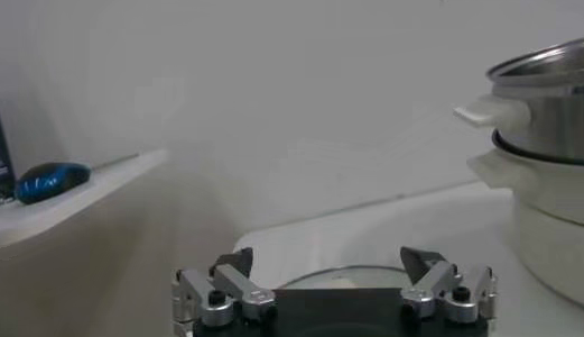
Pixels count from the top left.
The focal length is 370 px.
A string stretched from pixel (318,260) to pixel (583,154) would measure 36.3cm.
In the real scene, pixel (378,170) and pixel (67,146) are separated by 59.9cm, point to point.
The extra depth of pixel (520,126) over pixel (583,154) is 4.3cm.
